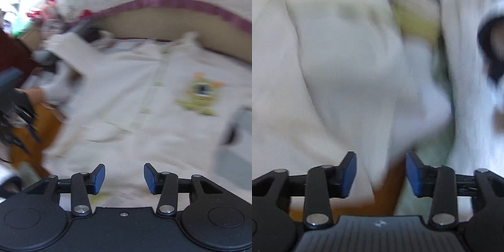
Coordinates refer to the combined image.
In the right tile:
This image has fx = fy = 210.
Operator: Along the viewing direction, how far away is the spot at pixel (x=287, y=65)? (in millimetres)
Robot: 249
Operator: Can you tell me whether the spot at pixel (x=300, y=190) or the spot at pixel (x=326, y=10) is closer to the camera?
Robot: spot at pixel (x=300, y=190)
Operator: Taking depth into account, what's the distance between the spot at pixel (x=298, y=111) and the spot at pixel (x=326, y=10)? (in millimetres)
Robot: 154
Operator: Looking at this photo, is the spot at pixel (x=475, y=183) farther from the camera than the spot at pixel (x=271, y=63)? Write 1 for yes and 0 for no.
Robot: 0
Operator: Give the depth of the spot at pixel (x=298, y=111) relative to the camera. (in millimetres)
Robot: 247
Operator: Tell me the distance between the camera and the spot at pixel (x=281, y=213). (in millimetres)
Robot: 64
